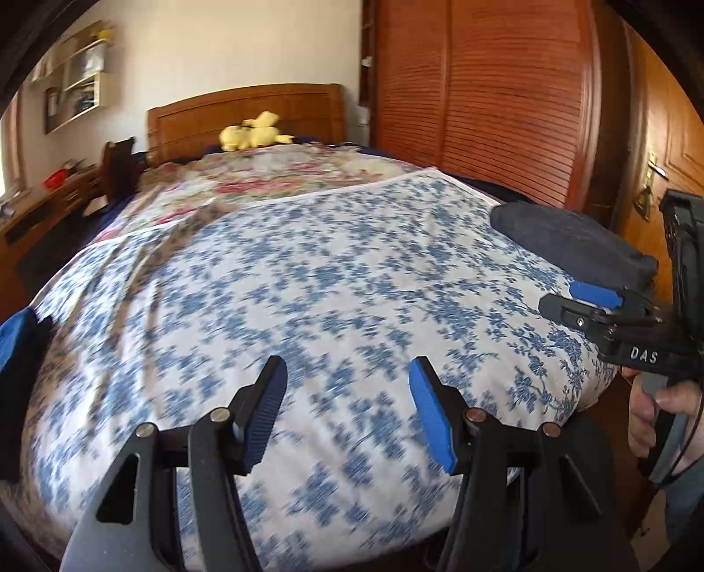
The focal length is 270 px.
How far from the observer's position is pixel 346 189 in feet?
2.647

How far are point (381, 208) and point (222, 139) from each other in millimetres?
1333

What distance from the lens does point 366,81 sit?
160.9 centimetres

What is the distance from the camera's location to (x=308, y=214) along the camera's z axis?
650mm

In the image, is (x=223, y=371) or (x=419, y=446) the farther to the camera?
(x=223, y=371)

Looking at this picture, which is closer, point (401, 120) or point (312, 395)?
point (312, 395)

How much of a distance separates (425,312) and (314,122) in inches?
72.63

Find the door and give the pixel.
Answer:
(668,144)

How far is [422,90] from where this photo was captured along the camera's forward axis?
105.3 cm

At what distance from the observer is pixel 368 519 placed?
0.160 metres

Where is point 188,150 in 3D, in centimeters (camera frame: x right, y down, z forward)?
(-108.4, -95.4, 139.7)

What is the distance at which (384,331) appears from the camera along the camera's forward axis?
1.087 feet

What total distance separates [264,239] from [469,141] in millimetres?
928

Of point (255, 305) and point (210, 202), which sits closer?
point (255, 305)

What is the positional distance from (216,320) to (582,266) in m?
0.612

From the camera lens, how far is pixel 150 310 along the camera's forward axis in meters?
0.339

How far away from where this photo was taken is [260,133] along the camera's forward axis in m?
1.424

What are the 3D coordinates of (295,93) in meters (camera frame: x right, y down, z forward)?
(-0.387, -1.426, 1.526)
